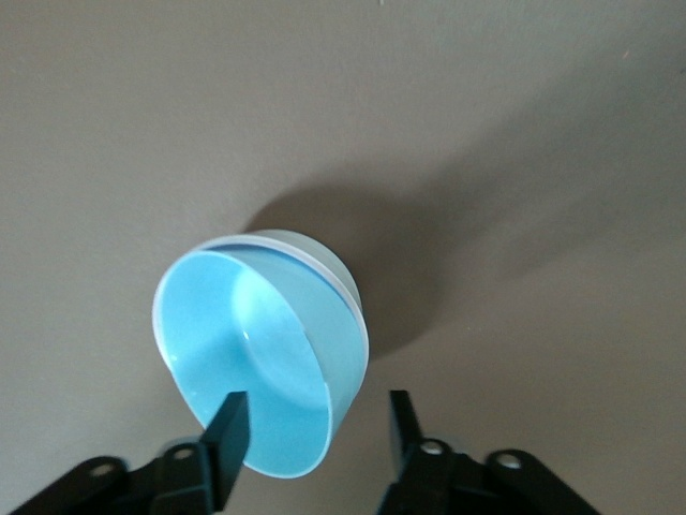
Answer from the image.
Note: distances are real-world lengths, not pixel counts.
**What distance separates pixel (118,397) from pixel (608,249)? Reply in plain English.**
Between pixel (118,397) and pixel (608,249), the distance is 34 centimeters.

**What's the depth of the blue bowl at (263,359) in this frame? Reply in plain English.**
The distance between the lens and the blue bowl at (263,359) is 25 centimeters.

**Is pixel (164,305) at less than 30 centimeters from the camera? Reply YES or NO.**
YES

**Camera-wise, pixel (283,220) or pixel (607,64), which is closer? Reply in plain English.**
In the comparison between pixel (283,220) and pixel (607,64), the closer to the camera is pixel (607,64).

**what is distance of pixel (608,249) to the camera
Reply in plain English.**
The distance from the camera to pixel (608,249) comes out to 21 centimeters.

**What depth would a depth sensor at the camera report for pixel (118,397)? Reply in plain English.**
The estimated depth of pixel (118,397) from the camera is 31 centimeters.

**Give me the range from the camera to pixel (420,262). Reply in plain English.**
Pixel (420,262) has a depth from the camera of 23 centimeters.

